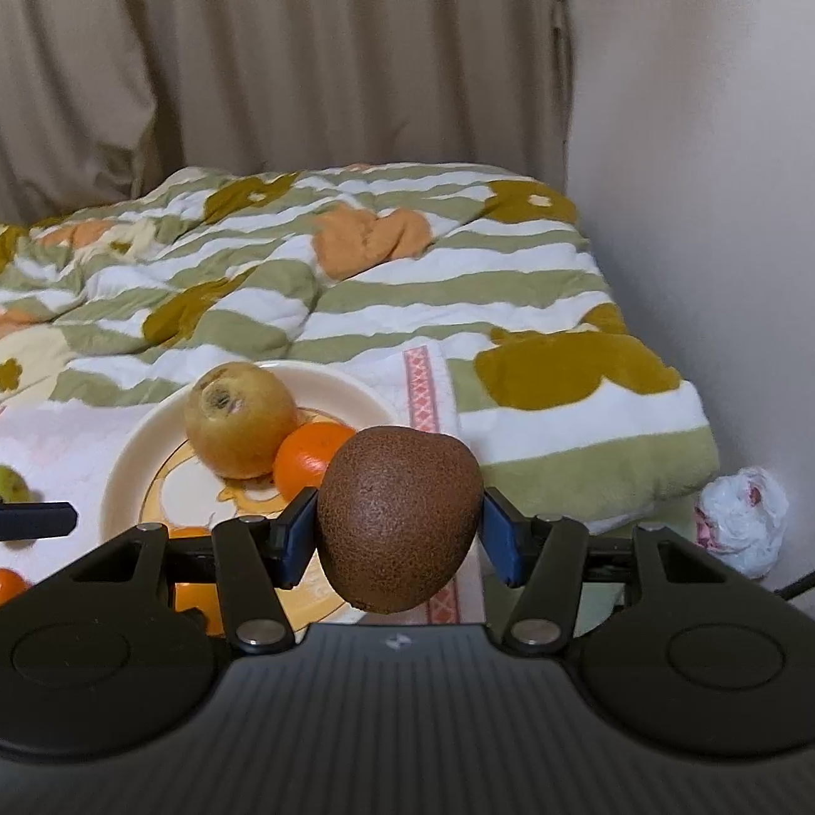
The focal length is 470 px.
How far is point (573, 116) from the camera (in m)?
0.991
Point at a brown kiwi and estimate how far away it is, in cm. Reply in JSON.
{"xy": [399, 517], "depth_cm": 11.5}
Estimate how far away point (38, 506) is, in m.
0.174
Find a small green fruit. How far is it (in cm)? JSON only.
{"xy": [1, 482], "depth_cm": 23.6}
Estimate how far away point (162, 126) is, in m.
1.061
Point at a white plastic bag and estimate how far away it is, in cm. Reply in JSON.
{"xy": [744, 511], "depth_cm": 49.2}
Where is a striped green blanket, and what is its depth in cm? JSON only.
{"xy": [327, 276], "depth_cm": 75.8}
